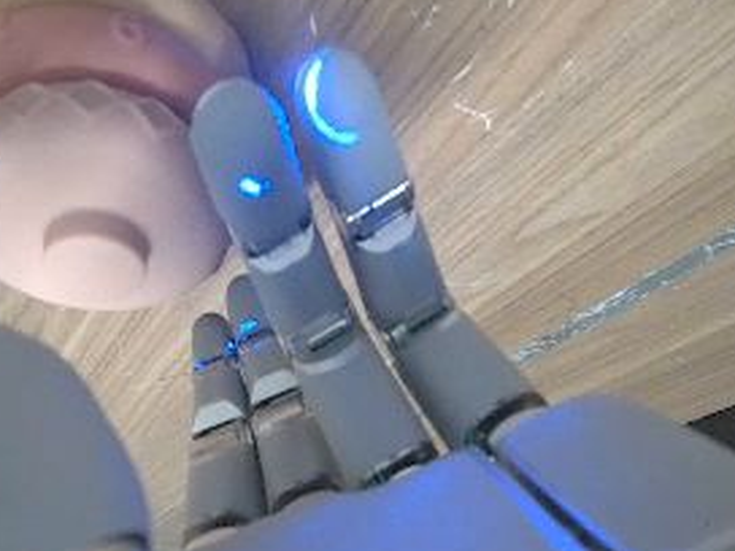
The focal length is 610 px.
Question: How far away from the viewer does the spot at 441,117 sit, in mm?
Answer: 221 millimetres

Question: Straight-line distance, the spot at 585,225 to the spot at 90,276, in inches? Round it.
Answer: 9 inches

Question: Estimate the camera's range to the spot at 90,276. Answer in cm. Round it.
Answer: 14 centimetres

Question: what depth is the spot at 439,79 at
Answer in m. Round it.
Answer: 0.21 metres

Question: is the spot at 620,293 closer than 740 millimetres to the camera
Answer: Yes

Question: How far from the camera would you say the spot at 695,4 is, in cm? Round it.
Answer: 21 centimetres

